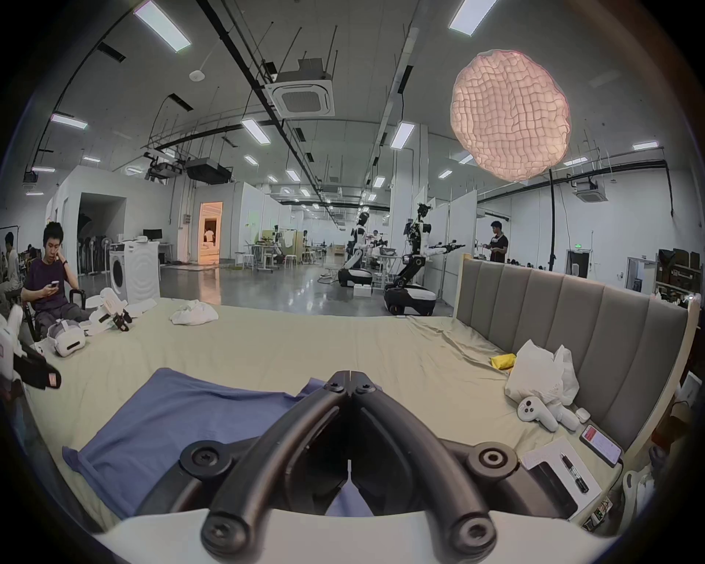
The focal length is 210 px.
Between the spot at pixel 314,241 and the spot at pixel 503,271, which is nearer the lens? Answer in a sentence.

The spot at pixel 503,271 and the spot at pixel 314,241 differ in depth, and the closer of them is the spot at pixel 503,271.

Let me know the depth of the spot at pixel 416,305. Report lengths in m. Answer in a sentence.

The distance from the camera to the spot at pixel 416,305 is 2.61 m.

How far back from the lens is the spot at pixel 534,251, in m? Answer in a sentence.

From the lens, the spot at pixel 534,251 is about 4.87 m away.

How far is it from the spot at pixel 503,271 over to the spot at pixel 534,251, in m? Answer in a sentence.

In the real scene, the spot at pixel 503,271 and the spot at pixel 534,251 are separated by 6.60 m, point to point.

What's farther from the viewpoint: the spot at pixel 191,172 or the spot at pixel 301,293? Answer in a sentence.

Comparing the spot at pixel 301,293 and the spot at pixel 191,172, the more distant object is the spot at pixel 191,172.

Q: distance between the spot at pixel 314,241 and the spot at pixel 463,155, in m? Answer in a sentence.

A straight line from the spot at pixel 314,241 to the spot at pixel 463,155 would be 5.97 m long.

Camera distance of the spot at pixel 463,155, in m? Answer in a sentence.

The image puts the spot at pixel 463,155 at a depth of 5.61 m.

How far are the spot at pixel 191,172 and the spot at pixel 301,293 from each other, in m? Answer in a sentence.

The estimated distance from the spot at pixel 301,293 to the spot at pixel 191,172 is 5.84 m.

